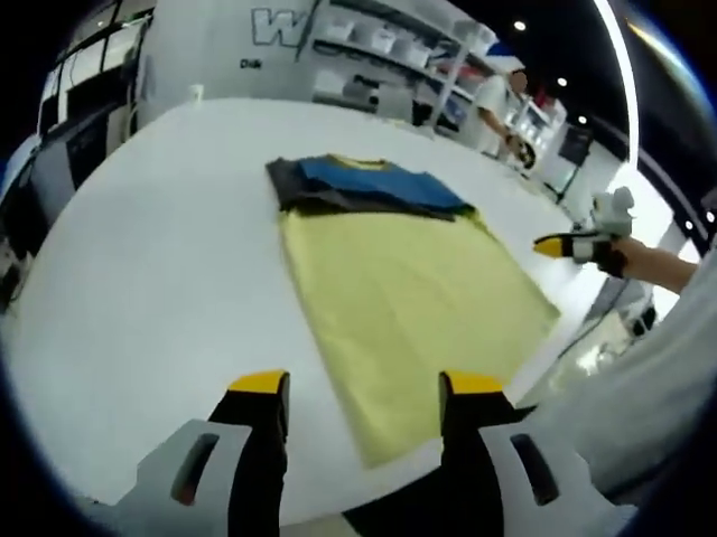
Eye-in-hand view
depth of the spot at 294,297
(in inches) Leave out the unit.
7.7
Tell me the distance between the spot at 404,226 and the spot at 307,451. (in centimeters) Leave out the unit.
28.3
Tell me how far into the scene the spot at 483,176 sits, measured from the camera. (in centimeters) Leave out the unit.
80.6
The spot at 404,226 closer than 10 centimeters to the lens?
no
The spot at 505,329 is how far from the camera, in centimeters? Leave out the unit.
24.7
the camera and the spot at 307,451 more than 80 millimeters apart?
yes
